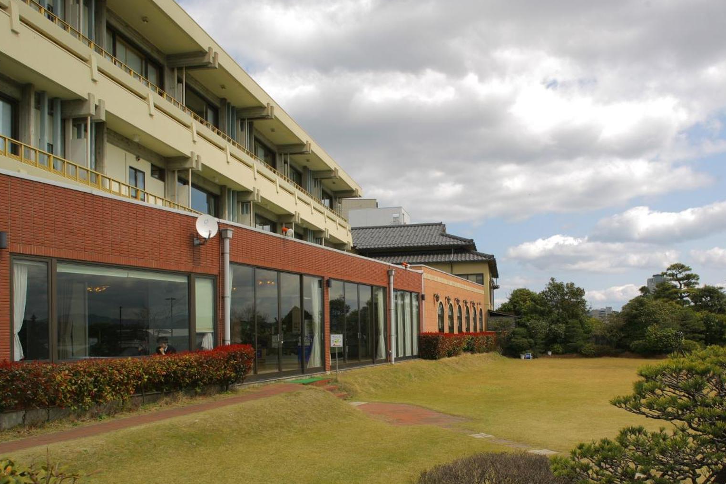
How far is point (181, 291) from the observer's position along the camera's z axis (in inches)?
622

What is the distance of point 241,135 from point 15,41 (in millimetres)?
15219

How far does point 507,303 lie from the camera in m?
59.7

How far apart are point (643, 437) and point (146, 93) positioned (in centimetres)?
1714

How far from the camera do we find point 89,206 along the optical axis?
43.4 ft

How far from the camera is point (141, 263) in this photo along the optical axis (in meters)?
14.5

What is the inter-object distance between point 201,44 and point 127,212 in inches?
415

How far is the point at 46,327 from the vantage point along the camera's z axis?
12138 mm

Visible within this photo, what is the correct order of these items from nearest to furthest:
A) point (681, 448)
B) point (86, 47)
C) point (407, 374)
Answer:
point (681, 448) < point (86, 47) < point (407, 374)

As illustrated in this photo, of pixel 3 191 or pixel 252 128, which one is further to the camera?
pixel 252 128

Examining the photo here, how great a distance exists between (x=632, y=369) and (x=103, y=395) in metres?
30.8

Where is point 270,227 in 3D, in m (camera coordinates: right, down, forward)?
(-4.46, -0.69, 32.73)

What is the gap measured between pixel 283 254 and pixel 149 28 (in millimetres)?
8483

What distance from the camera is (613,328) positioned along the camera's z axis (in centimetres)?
4719

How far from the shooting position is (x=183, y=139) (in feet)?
70.9

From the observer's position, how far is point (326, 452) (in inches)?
420

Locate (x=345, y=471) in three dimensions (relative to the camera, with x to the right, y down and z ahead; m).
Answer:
(-0.24, 3.18, 9.41)

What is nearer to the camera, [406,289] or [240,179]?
[240,179]

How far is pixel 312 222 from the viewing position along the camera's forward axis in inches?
1362

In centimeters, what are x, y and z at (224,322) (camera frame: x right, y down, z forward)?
(-343, 200, 1687)

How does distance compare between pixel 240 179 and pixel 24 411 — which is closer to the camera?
pixel 24 411

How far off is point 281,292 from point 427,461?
1056 cm

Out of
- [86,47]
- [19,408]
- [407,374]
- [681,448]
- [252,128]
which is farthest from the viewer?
[252,128]
